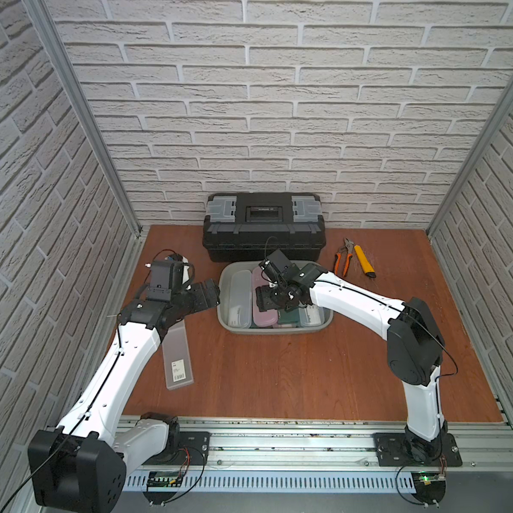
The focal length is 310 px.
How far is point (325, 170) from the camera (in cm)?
107.6
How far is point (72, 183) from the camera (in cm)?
86.7
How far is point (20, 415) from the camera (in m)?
0.696
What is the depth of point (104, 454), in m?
0.386
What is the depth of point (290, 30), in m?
0.753
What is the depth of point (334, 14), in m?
0.727
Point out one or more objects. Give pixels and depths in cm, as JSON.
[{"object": "orange handled pliers", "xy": [348, 246], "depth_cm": 117.1}, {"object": "black plastic toolbox", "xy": [270, 225], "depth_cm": 99.8}]
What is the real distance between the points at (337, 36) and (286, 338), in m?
0.816
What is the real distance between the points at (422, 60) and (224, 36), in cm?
51.1
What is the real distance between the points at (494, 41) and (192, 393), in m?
1.192
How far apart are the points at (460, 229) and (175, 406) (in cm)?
108.7
